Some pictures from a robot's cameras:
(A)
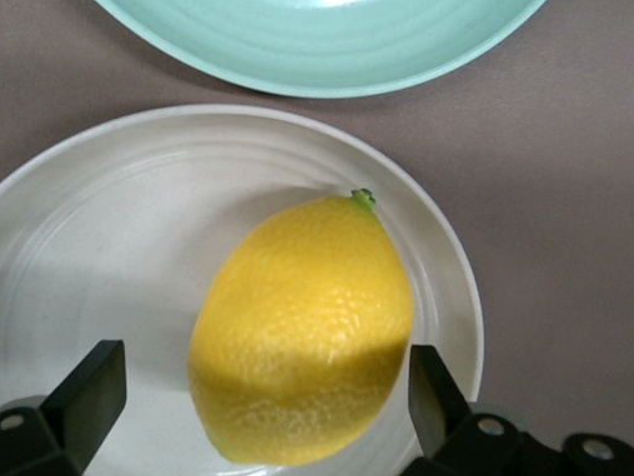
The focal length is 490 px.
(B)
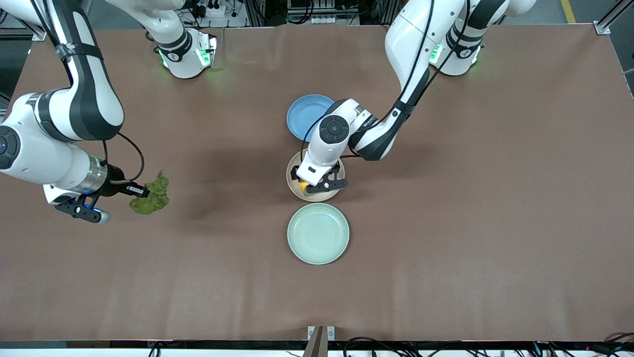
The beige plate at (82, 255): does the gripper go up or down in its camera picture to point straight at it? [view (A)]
Up
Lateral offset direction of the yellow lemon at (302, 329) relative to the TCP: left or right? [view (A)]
Right
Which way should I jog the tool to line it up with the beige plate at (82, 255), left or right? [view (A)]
Left
